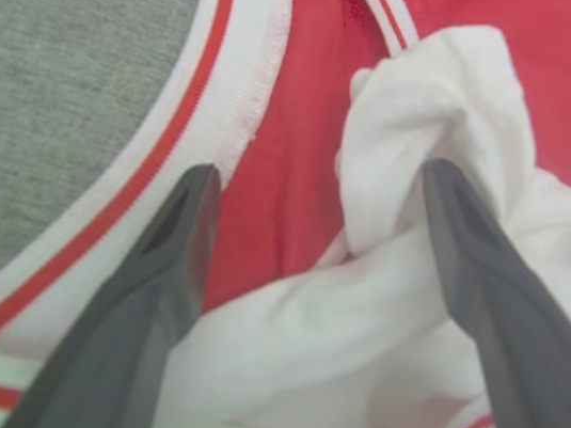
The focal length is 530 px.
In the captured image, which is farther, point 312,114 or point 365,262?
point 312,114

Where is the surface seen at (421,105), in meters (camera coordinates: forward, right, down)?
(0.102, 0.027, -0.022)

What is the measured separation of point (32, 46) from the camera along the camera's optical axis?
11.6 centimetres

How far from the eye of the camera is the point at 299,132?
0.426 feet

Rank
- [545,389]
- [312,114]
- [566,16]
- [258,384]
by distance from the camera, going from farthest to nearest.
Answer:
[566,16]
[312,114]
[258,384]
[545,389]

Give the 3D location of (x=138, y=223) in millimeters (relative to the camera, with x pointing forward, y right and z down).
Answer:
(112, -30, 1)

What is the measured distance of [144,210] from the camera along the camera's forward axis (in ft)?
0.37

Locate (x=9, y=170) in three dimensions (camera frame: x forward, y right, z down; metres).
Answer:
(0.108, -0.054, -0.009)

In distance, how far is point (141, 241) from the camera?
8.8 centimetres

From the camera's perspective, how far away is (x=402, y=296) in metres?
0.11

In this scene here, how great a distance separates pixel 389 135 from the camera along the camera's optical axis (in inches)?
4.16

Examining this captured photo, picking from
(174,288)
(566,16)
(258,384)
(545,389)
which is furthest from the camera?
(566,16)

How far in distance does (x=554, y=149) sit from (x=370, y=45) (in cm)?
7.0

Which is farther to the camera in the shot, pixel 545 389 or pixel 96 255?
pixel 96 255

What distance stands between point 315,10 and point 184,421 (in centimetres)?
10.4

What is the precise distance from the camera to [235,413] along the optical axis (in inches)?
4.23

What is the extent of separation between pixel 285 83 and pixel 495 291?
7.9 cm

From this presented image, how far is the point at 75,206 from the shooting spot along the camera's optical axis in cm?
11.0

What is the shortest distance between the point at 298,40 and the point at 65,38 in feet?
0.18

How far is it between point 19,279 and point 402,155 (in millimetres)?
77

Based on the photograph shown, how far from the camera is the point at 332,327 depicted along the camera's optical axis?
0.11 meters

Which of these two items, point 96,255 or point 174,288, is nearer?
point 174,288
